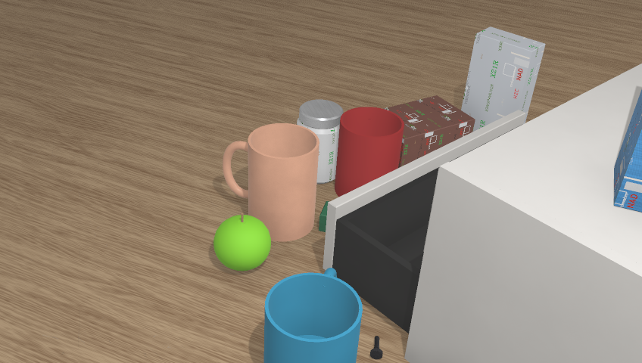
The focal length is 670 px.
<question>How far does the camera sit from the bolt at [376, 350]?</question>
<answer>Around 24.7 inches.</answer>
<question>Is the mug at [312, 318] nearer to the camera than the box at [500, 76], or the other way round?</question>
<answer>The mug, by the look of it.</answer>
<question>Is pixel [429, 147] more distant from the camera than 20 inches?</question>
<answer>yes</answer>
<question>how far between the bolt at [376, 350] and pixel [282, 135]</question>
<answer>Around 11.0 inches, point to point.</answer>
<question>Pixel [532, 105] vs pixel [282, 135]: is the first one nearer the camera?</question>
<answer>no</answer>
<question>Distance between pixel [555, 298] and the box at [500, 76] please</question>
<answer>About 18.3 inches.</answer>
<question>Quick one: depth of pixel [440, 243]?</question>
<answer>Close to 21.5 inches.</answer>
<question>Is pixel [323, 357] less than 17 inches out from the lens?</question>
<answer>no</answer>
